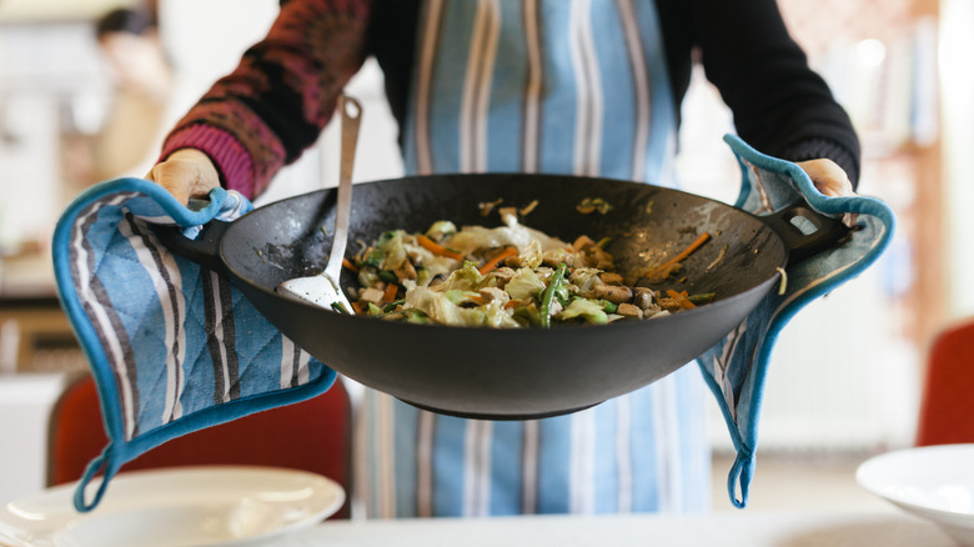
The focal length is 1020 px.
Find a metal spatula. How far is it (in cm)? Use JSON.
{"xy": [332, 270], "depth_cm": 73.1}
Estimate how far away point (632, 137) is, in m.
1.089
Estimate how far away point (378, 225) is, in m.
0.811
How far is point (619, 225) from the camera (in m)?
0.800
